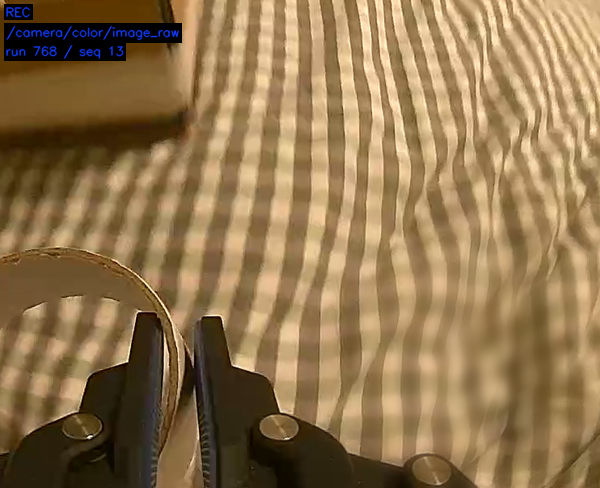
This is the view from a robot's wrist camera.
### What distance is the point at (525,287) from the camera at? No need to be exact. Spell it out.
Ten inches.

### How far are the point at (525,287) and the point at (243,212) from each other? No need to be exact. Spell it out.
Six inches.

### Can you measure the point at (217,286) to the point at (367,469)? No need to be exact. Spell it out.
Six inches.

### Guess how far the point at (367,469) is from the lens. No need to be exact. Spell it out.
Three inches.

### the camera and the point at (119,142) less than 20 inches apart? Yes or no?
Yes.

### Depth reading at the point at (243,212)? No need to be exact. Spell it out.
Ten inches.

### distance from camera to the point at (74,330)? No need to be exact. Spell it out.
Nine inches.

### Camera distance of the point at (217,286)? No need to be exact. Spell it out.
Nine inches.

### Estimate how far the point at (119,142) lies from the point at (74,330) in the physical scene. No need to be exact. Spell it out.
Five inches.

